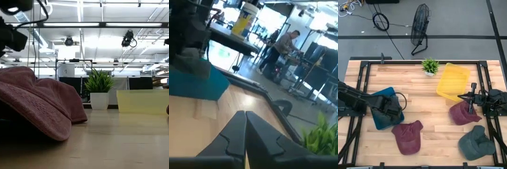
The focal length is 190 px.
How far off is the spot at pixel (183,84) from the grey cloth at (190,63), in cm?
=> 6.0 cm
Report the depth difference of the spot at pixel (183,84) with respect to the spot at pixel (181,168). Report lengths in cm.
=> 42.5 cm
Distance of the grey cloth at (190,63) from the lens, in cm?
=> 48.0 cm
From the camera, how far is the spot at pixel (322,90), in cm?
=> 501.8 cm
